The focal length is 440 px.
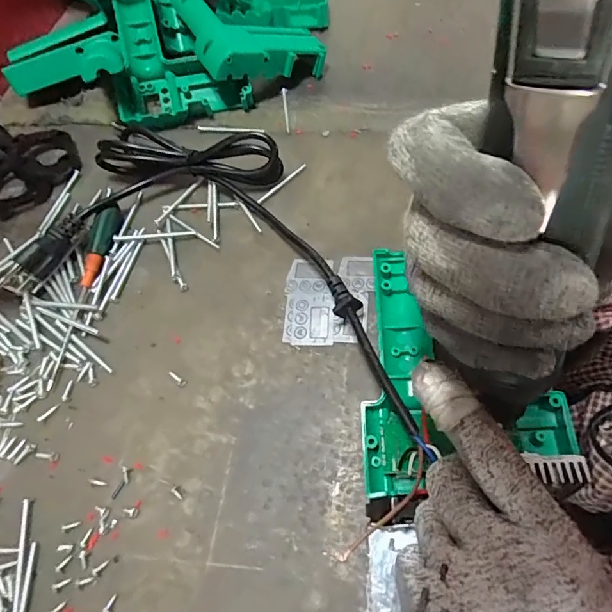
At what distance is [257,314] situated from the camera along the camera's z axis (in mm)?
325

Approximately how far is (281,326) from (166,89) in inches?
10.50

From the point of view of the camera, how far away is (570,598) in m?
0.15

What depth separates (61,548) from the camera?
271 mm

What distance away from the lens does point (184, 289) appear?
34.1 cm

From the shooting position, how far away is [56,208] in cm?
38.8

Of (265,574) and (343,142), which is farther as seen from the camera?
(343,142)

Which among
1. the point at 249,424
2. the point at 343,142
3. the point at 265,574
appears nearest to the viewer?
the point at 265,574

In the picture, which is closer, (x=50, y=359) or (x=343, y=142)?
(x=50, y=359)

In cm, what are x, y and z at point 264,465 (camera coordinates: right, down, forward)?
(-2.4, 9.5, 27.9)

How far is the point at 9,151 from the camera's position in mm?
402

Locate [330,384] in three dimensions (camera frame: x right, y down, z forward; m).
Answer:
(0.017, 0.051, 0.295)

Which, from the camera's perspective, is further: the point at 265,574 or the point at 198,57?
the point at 198,57

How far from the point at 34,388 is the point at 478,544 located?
0.29 meters

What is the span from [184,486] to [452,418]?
0.18m

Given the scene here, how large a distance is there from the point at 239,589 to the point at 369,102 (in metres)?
0.39

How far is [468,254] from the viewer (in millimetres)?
123

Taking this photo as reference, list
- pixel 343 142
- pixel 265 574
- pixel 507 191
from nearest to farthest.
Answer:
pixel 507 191 → pixel 265 574 → pixel 343 142

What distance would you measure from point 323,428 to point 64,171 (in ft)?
1.02

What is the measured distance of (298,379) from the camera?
300 millimetres

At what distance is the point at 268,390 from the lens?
0.30 metres

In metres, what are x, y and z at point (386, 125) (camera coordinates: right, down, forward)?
(0.074, -0.164, 0.389)

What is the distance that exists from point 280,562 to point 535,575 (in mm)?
144
